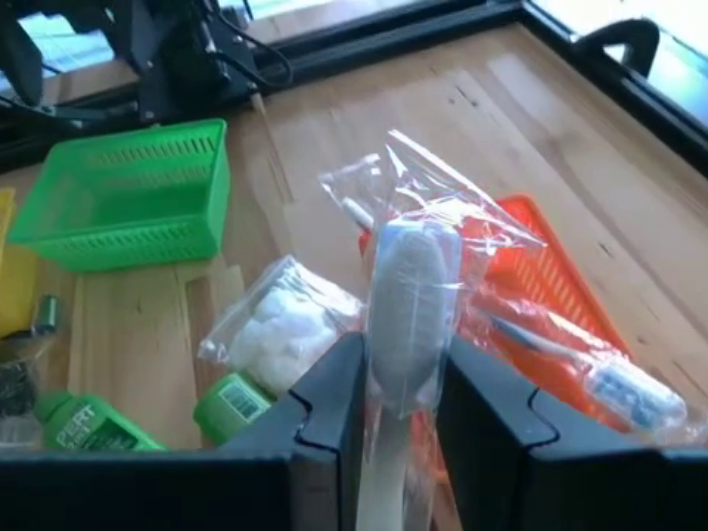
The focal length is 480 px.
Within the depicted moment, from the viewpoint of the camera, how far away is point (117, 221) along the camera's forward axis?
0.415 metres

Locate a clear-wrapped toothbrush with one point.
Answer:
(409,319)

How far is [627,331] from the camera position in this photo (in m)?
0.295

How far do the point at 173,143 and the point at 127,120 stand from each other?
0.118 m

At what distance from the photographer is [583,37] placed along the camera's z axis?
45.0 centimetres

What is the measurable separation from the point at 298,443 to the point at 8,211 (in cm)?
42.5

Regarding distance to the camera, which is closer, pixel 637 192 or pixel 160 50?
pixel 637 192

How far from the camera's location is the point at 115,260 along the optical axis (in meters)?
0.370

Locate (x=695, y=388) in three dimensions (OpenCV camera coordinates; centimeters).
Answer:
(19.4, 7.0, 26.7)

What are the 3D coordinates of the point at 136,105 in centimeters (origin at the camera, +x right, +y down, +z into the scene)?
(-22.5, -16.5, 48.9)

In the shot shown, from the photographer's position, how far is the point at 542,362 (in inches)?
9.93

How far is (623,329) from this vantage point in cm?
29.6

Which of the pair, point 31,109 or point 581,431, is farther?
point 31,109

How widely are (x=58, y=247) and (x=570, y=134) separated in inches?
16.67

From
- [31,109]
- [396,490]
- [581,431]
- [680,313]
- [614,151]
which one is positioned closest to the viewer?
[581,431]

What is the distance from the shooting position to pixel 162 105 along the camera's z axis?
1.574ft

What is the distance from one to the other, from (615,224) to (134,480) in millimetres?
378

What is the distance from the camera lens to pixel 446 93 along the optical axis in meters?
0.470
